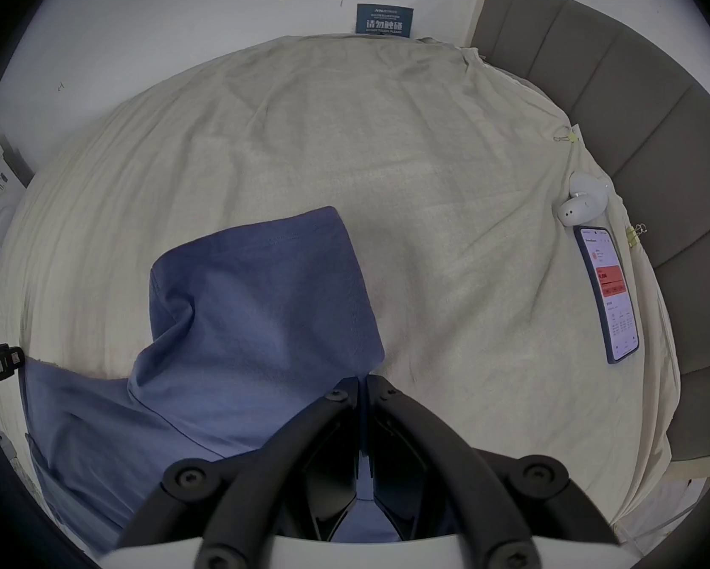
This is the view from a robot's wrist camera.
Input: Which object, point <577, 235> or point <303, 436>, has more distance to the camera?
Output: point <577, 235>
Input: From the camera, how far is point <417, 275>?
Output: around 7.0 in
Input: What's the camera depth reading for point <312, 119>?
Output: around 9.6 in
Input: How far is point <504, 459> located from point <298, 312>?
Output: around 5.0 in
